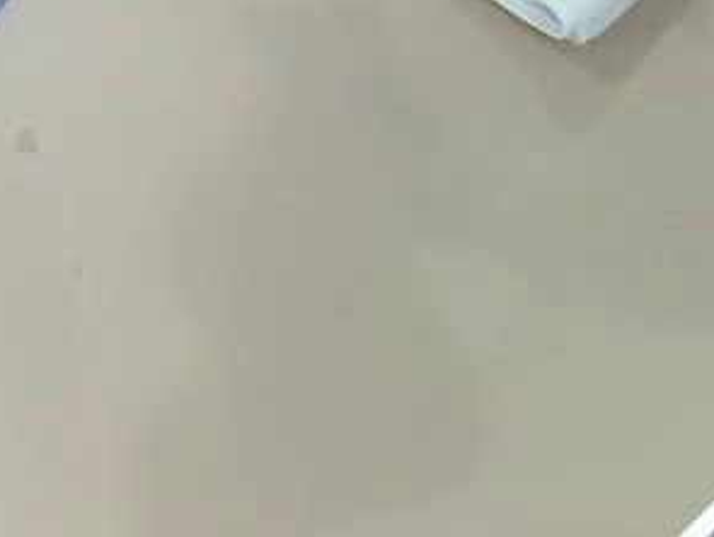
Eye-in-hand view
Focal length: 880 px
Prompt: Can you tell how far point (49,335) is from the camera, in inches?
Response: 23.0 in.

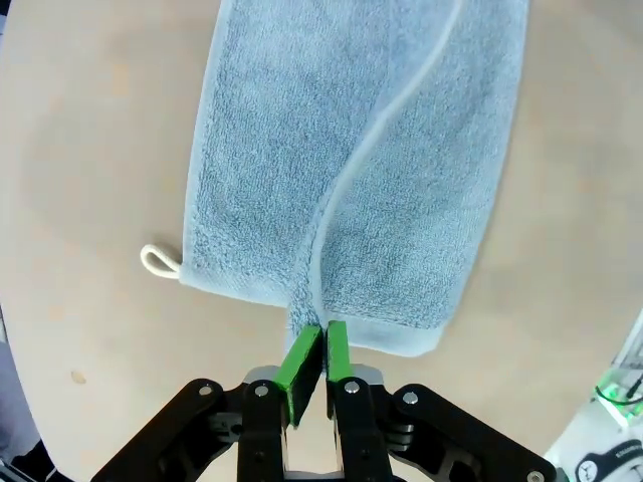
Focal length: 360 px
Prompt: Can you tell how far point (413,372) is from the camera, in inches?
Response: 10.2 in.

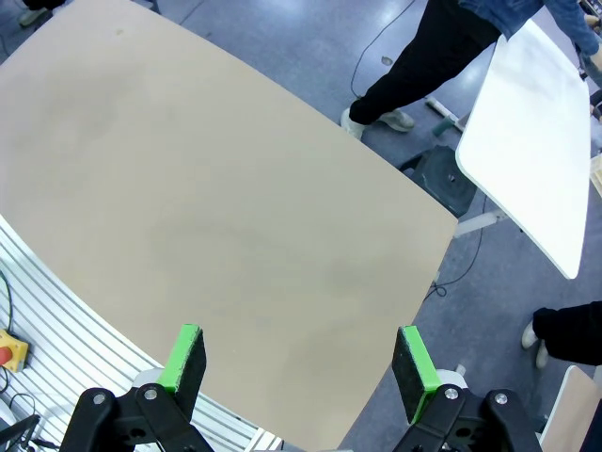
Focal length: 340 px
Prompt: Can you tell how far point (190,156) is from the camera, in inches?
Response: 24.7 in.

